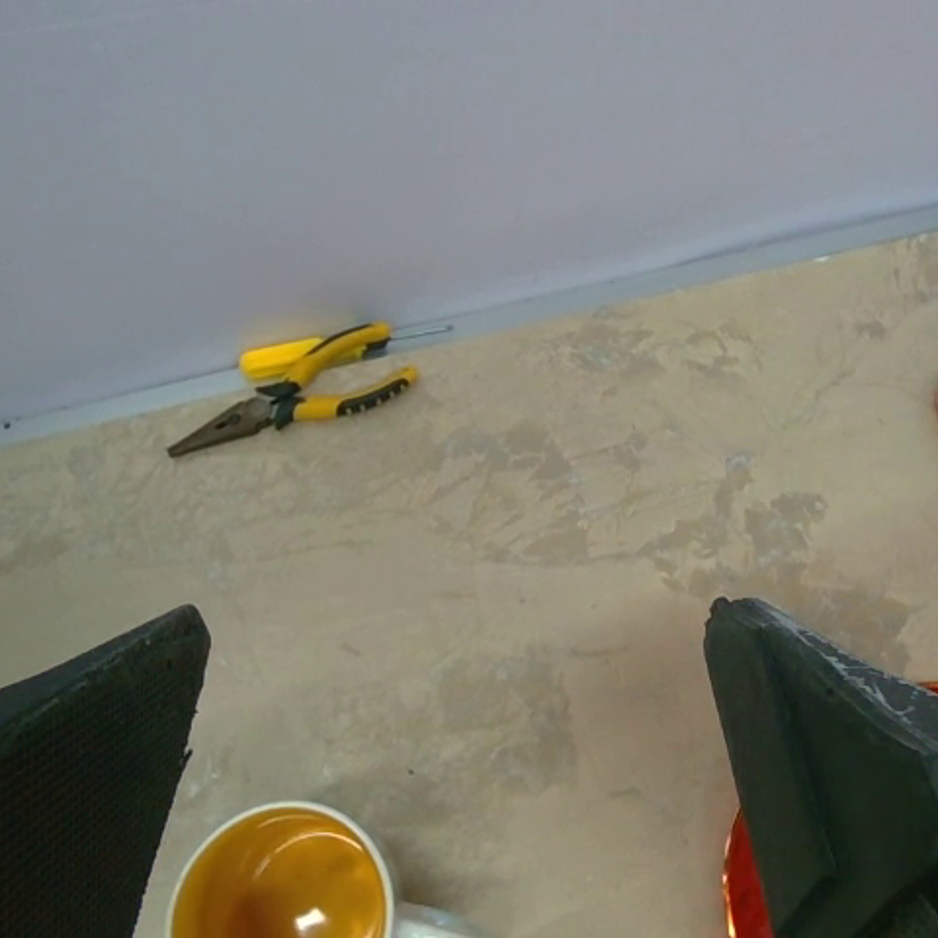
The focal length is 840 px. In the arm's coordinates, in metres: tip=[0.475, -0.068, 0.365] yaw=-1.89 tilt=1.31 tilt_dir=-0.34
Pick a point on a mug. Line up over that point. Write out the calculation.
Mug: at (286, 878)
Going straight down, the gripper lands at: (449, 815)
Error right in the picture ~ -0.081 m
Error up in the picture ~ -0.032 m
Picture right, in the arm's axes = (cos(yaw), sin(yaw)) = (cos(-1.89), sin(-1.89)) = (-0.314, -0.949)
Picture up, in the arm's axes = (-sin(yaw), cos(yaw)) = (0.949, -0.314)
Move = error right * picture right + error up * picture up = -0.081 * (-0.314, -0.949) + (-0.032) * (0.949, -0.314) = (-0.005, 0.087) m
Target = tip + move = (0.475, -0.068) + (-0.005, 0.087) = (0.470, 0.019) m
Length of the move = sqrt((-0.005)**2 + 0.087**2) = 0.087 m
Lined up already (within 0.02 m)? 0.087 >= 0.02, so no
